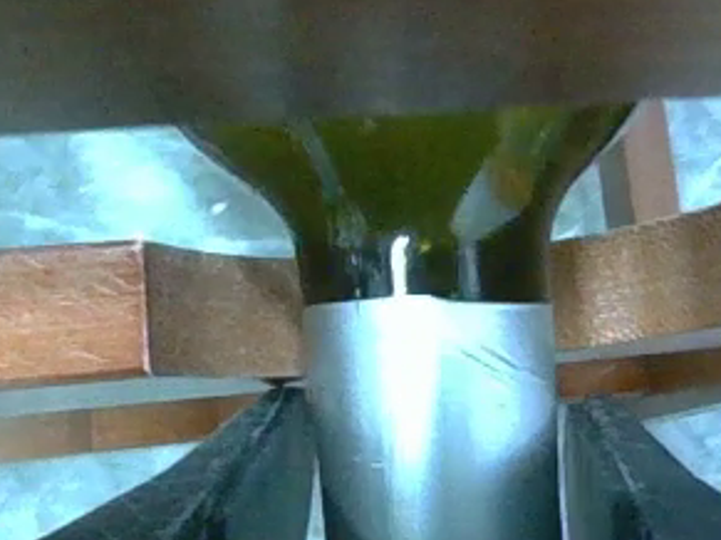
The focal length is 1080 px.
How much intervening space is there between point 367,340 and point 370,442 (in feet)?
0.038

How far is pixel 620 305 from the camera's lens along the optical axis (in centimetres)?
14.5

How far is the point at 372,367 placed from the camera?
0.123 meters

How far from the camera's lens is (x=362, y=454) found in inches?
4.89

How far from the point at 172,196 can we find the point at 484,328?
17.0 centimetres

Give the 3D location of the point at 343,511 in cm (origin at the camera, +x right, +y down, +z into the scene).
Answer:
(-0.2, 2.8, 12.6)

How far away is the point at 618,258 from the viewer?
0.481 ft

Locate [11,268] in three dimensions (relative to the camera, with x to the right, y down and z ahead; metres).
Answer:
(-0.038, 0.000, 0.124)

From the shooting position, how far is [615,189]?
28.0 centimetres

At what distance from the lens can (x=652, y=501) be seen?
0.096 m

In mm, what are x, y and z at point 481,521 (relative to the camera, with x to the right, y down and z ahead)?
(14, 28, 121)

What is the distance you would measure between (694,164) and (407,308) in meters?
0.191

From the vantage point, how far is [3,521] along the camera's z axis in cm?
26.1

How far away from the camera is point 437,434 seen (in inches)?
4.77

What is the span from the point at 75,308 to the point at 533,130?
55 millimetres

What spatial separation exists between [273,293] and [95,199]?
0.148 m

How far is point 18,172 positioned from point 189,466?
7.15 inches

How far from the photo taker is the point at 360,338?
4.88 inches
